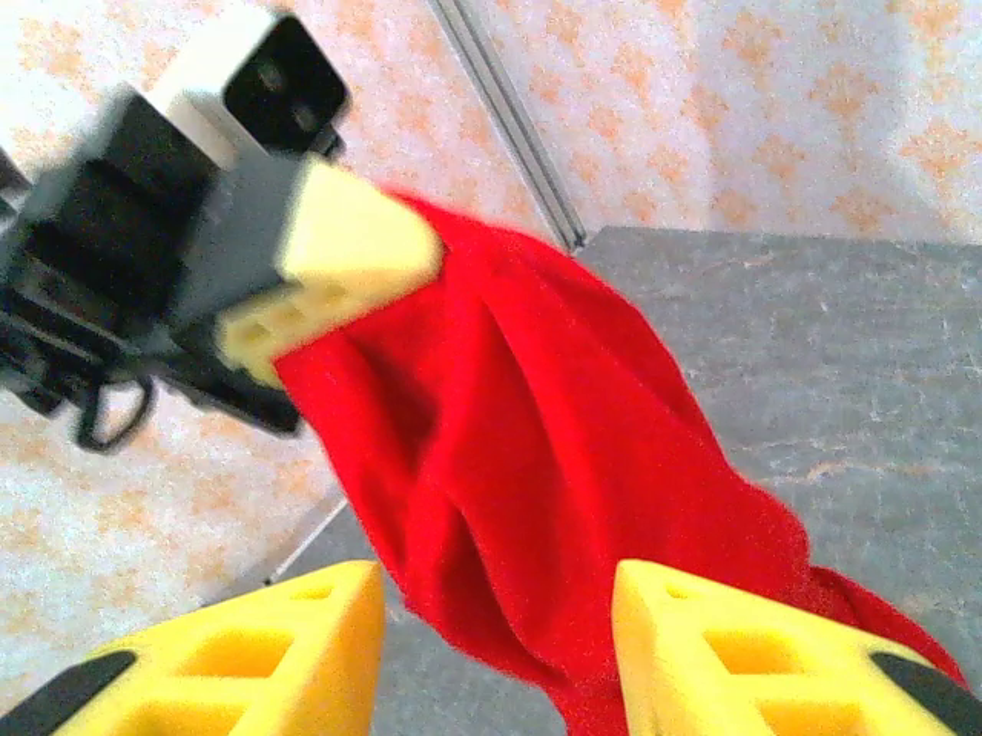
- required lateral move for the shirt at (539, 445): right
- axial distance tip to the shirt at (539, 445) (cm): 5.7
